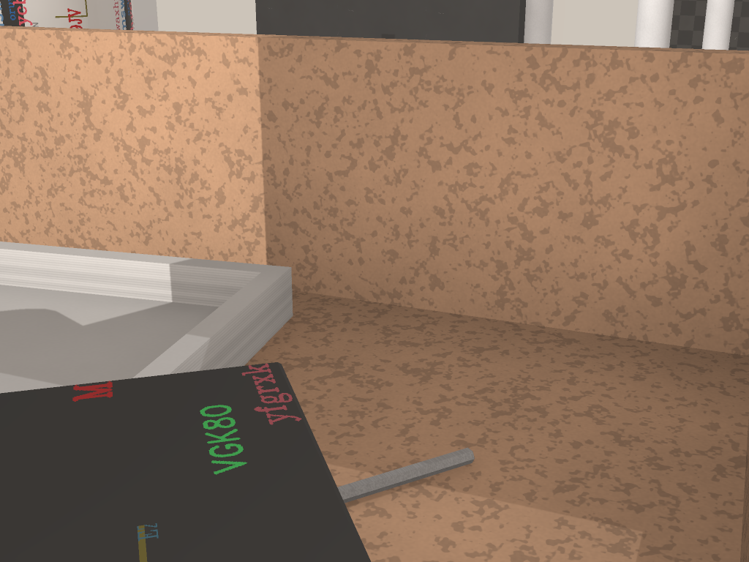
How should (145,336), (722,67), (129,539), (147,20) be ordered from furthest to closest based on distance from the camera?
1. (147,20)
2. (145,336)
3. (722,67)
4. (129,539)

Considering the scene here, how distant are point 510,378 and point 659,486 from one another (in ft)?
0.167

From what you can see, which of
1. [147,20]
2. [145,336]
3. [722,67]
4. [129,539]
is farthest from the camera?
[147,20]

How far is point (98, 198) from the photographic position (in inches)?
11.39

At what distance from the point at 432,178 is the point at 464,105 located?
2.1 cm

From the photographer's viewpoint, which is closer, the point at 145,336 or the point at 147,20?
the point at 145,336

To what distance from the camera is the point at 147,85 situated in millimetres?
270

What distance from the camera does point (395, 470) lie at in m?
0.171

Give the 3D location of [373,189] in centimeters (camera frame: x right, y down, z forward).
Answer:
(0.0, -2.5, 25.2)

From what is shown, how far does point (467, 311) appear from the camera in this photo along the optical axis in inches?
9.94

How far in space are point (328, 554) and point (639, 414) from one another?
0.367 ft

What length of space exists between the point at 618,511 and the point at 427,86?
0.397 ft

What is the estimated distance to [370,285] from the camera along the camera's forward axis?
0.858 feet

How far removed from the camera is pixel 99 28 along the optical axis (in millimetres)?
323

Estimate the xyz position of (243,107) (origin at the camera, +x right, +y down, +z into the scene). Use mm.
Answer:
(-37, -49, 260)

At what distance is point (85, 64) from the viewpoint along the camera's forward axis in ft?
0.904

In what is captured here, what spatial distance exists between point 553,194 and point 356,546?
14.6cm

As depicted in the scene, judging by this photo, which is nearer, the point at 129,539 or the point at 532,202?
the point at 129,539

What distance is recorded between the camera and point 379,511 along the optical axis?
0.535 feet

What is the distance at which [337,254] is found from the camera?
26.3cm

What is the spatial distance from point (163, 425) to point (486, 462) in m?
0.071

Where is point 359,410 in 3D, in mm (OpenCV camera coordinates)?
(-3, 28, 200)

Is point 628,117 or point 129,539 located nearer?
point 129,539
